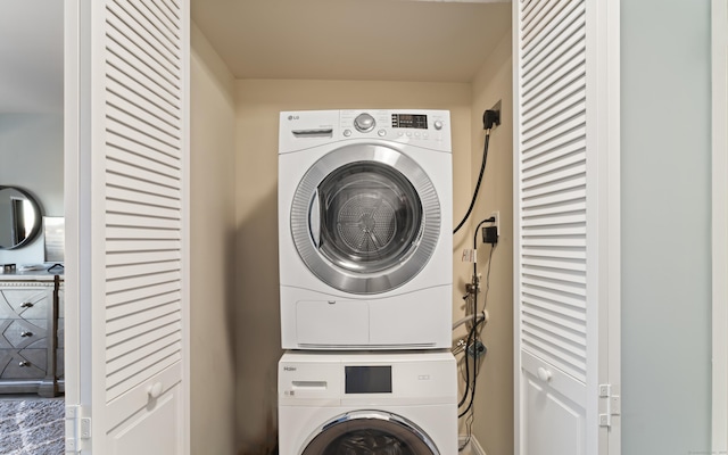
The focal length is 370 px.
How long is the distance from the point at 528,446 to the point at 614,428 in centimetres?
48

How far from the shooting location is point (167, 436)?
1.23 metres

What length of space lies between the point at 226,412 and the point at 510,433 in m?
1.46

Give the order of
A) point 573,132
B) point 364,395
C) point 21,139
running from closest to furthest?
1. point 573,132
2. point 364,395
3. point 21,139

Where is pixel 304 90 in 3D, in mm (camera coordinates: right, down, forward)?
(-370, -850, 2285)

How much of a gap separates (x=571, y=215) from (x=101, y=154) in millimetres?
1245

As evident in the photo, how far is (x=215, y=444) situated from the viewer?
1794 millimetres

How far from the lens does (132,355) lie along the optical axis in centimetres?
102

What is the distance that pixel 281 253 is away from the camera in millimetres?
1475

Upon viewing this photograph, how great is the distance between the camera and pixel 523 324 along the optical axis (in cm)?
135

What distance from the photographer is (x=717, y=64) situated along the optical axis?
952 mm

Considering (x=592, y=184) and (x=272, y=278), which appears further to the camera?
(x=272, y=278)

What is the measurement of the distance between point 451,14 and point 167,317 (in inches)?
65.5

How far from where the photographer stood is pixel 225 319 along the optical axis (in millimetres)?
2029

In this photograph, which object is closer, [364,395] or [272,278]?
[364,395]

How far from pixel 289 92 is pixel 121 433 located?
6.28 ft

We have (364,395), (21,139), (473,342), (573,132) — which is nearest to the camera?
(573,132)

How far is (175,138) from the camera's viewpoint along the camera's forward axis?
1286mm

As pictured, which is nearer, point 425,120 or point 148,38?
point 148,38

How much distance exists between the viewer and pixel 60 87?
9.32ft

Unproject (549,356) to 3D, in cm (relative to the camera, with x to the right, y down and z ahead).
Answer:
(59, 41, 117)

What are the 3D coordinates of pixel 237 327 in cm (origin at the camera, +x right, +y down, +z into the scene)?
(-77, 61, 225)

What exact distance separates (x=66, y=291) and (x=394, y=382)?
42.2 inches
